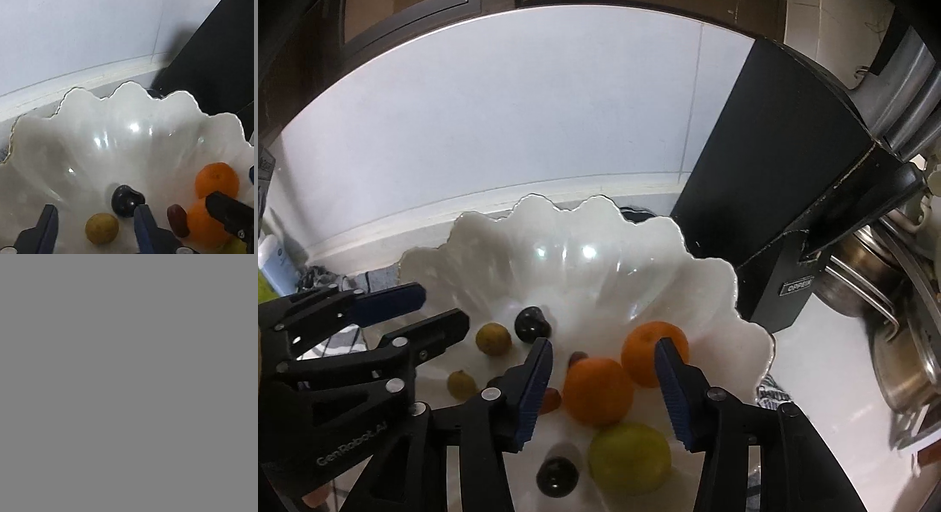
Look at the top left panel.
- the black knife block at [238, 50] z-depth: 18.8 centimetres
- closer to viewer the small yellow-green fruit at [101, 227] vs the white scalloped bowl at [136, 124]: The small yellow-green fruit
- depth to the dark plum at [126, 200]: 18.6 centimetres
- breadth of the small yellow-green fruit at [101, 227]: 2.8 centimetres
